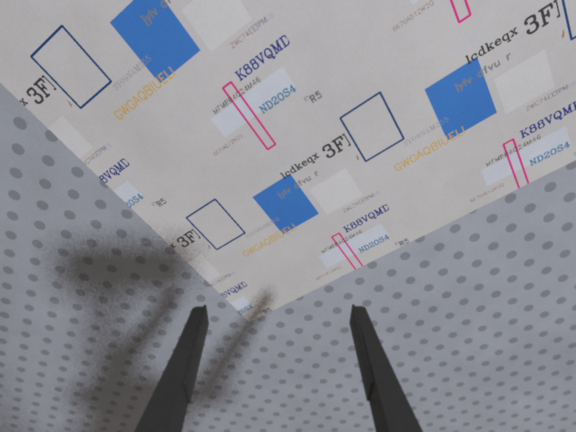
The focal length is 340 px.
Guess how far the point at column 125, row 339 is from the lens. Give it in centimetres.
Roughly 22.5 cm.

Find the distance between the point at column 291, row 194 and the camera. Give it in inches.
Around 6.7 in.

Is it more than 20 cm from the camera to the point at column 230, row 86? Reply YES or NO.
NO.

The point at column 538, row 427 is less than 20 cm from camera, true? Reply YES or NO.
NO.

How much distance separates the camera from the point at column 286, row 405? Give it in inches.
It's 10.4 in away.

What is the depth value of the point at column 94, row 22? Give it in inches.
Its depth is about 5.2 in.

